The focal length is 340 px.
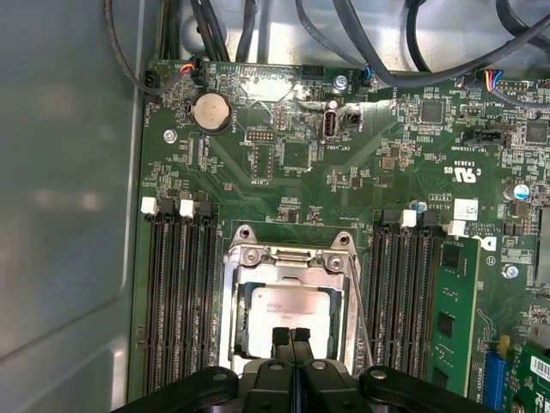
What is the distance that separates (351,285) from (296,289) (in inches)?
1.23

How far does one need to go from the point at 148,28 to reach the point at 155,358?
7.45 inches

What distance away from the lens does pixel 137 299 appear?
0.638 feet

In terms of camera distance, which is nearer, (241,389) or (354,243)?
(241,389)

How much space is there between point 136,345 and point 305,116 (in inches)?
6.40

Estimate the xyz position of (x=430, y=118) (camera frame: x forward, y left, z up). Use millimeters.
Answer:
(189, -88, 51)

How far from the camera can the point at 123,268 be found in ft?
0.617

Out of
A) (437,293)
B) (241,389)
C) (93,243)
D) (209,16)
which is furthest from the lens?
(209,16)

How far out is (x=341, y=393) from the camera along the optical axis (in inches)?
3.68

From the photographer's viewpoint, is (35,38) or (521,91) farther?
(521,91)

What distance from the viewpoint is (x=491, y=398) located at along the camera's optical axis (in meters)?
0.184

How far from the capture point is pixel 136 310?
0.639 ft

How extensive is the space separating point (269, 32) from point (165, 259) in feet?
0.489

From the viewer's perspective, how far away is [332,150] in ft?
0.627

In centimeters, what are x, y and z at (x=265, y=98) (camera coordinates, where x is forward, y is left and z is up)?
(19.2, 0.4, 6.3)

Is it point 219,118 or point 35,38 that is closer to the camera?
point 35,38

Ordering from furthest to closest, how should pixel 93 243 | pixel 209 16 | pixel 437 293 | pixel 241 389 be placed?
1. pixel 209 16
2. pixel 437 293
3. pixel 93 243
4. pixel 241 389

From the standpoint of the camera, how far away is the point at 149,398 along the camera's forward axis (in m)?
0.089

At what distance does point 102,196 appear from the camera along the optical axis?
6.43 inches

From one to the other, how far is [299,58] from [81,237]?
155 millimetres

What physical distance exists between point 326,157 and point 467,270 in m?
0.091

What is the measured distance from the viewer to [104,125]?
16.1 cm

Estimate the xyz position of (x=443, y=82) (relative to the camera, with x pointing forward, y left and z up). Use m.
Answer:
(0.189, -0.095, 0.072)
